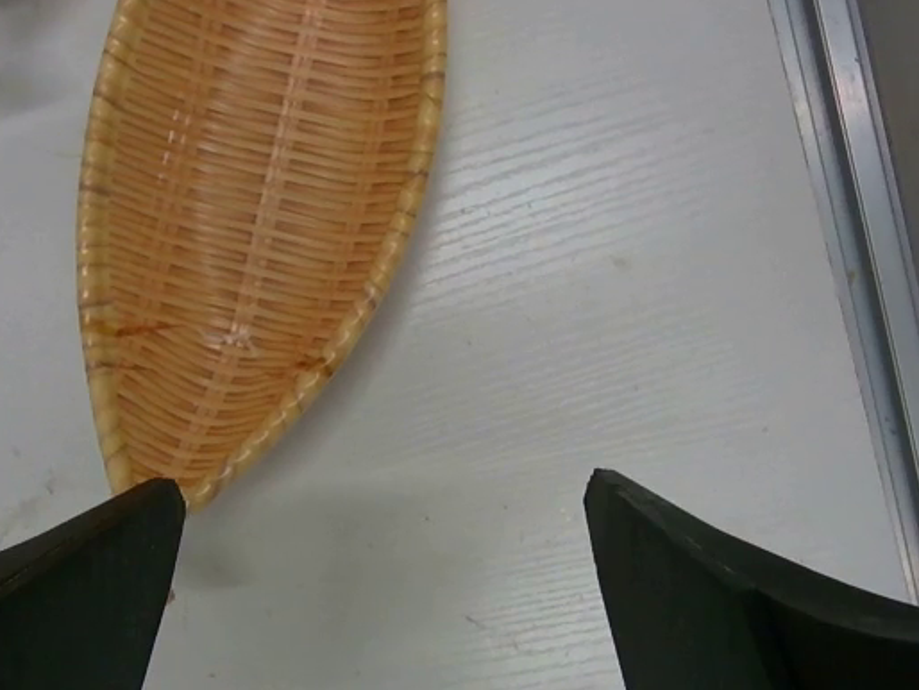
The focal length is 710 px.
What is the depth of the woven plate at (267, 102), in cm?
21.9
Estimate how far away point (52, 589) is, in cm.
9.6
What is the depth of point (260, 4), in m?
0.225
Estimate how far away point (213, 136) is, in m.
0.231
